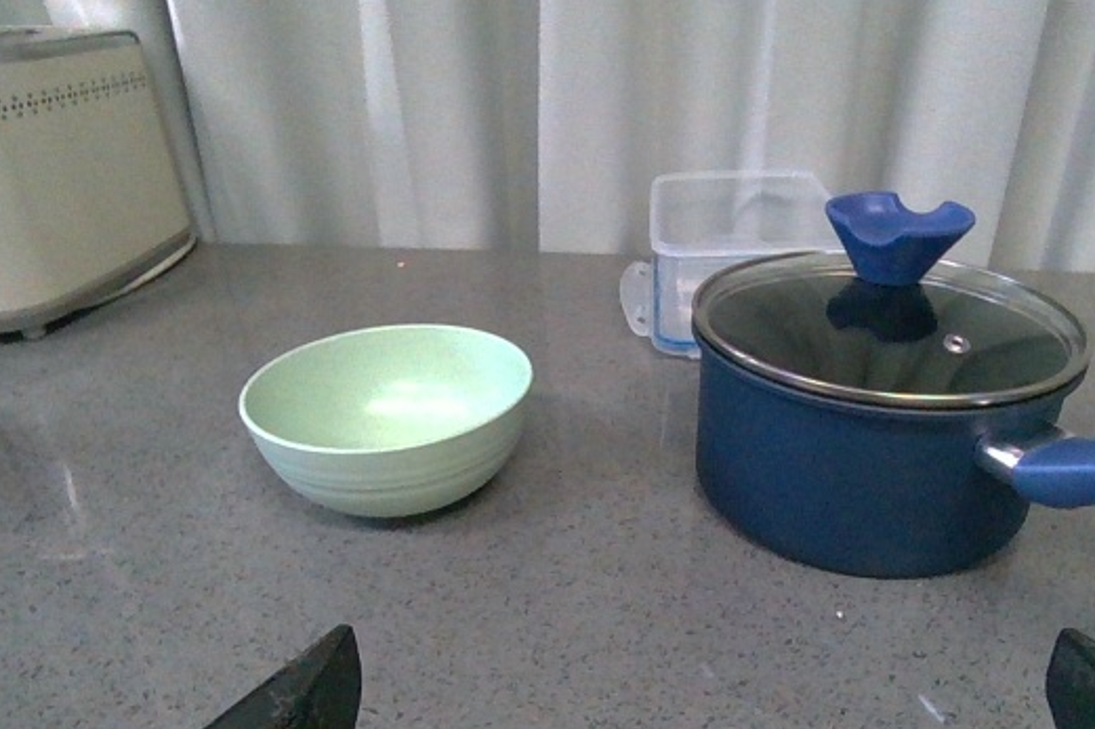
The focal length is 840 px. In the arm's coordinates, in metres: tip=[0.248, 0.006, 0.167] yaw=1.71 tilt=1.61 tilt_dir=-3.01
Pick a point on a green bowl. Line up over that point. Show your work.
Green bowl: pixel (385, 412)
Spot straight below the gripper: below the picture
Error right in the picture: about -0.133 m
Error up in the picture: about 0.325 m
Picture right, in the arm's axes = (cos(yaw), sin(yaw)) = (cos(1.71), sin(1.71)) = (-0.139, 0.990)
Picture up, in the arm's axes = (-sin(yaw), cos(yaw)) = (-0.990, -0.139)
Move = error right * picture right + error up * picture up = -0.133 * (-0.139, 0.990) + 0.325 * (-0.990, -0.139) = (-0.303, -0.177) m
New position = tip + move = (0.248, 0.006) + (-0.303, -0.177) = (-0.055, -0.171) m
Length of the move = sqrt((-0.303)^2 + (-0.177)^2) = 0.351 m
Already lined up (within 0.02 m)? 0.351 >= 0.02, so no
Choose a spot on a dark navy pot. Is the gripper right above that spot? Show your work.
Dark navy pot: pixel (892, 421)
Spot straight below the gripper: below the picture
Error right in the picture: about 0.092 m
Error up in the picture: about 0.201 m
Picture right, in the arm's axes = (cos(yaw), sin(yaw)) = (cos(1.71), sin(1.71)) = (-0.139, 0.990)
Picture up, in the arm's axes = (-sin(yaw), cos(yaw)) = (-0.990, -0.139)
Move = error right * picture right + error up * picture up = 0.092 * (-0.139, 0.990) + 0.201 * (-0.990, -0.139) = (-0.212, 0.063) m
New position = tip + move = (0.248, 0.006) + (-0.212, 0.063) = (0.036, 0.069) m
Length of the move = sqrt((-0.212)^2 + 0.063^2) = 0.221 m
Lined up (within 0.02 m)? 0.221 >= 0.02, so no
